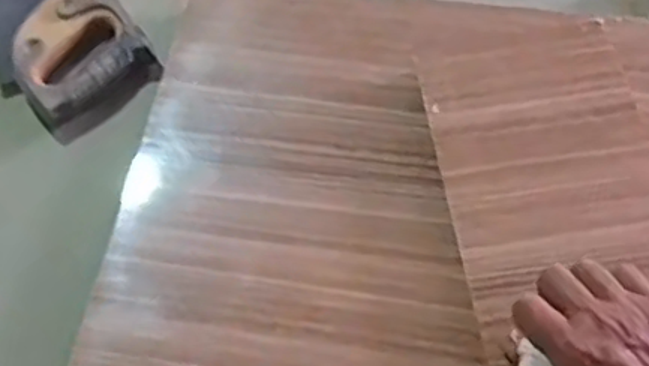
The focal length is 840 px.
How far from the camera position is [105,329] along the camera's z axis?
62.1cm

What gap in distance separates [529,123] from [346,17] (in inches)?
7.61

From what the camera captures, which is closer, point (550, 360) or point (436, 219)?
point (550, 360)

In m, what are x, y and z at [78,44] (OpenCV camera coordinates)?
(-0.222, -0.125, 0.743)

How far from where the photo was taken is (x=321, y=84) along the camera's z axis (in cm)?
72.1

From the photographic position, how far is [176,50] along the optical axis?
742 millimetres

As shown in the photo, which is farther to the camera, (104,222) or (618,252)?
(104,222)

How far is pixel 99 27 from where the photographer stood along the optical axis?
0.753m

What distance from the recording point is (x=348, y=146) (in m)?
0.689

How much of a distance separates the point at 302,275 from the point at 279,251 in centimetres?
2.6

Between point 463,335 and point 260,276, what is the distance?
15.6cm

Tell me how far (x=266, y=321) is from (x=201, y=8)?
0.304 meters

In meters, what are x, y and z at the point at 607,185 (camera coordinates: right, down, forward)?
(0.215, 0.001, 0.642)

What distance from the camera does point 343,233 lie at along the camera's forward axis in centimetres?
65.3

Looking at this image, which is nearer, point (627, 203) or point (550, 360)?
point (550, 360)

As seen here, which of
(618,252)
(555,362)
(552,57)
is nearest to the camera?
(555,362)

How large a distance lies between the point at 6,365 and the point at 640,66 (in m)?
0.553

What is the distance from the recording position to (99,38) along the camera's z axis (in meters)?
0.750

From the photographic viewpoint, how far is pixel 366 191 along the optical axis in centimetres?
66.7

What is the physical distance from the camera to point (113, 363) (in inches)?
23.91

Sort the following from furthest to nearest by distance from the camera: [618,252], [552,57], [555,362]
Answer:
[552,57] → [618,252] → [555,362]

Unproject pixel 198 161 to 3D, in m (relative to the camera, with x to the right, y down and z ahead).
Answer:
(-0.104, -0.018, 0.689)

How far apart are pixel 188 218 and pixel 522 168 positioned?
0.264 m
